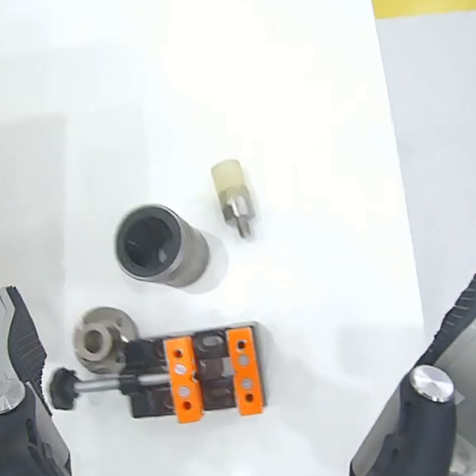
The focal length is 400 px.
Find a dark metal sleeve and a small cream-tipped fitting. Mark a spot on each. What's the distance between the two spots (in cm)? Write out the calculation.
Dark metal sleeve: pixel (158, 244), depth ≈ 28.6 cm
Small cream-tipped fitting: pixel (235, 197), depth ≈ 30.5 cm
Difference across the image ≈ 6.7 cm
Depth difference = 30.5 − 28.6 = 1.9 cm
Total distance = √(difference across the image² + depth difference²) = √(6.7² + 1.9²) = 7.0 cm
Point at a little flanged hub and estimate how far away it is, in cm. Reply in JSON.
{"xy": [98, 340], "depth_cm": 32.2}
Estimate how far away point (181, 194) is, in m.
0.336
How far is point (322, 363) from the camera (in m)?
0.296
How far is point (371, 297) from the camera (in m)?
0.295
